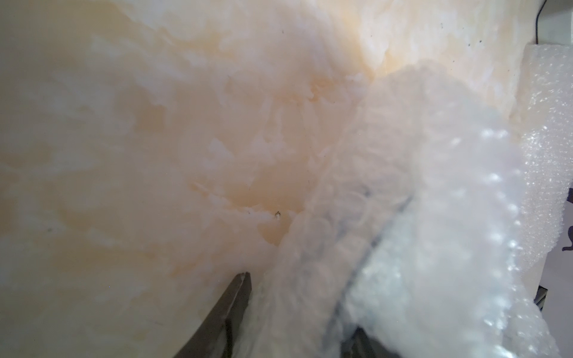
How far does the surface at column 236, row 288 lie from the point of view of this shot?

7.9 centimetres

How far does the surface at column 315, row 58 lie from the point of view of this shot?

9.5 centimetres

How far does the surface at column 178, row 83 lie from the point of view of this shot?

7.2 centimetres

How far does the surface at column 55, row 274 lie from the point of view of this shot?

6.4 centimetres

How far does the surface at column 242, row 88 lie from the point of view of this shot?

8.2 centimetres

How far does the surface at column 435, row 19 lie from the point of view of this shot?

13.3 centimetres

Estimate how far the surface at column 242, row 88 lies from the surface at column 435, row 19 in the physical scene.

14.3 centimetres

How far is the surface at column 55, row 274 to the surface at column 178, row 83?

7.0 centimetres

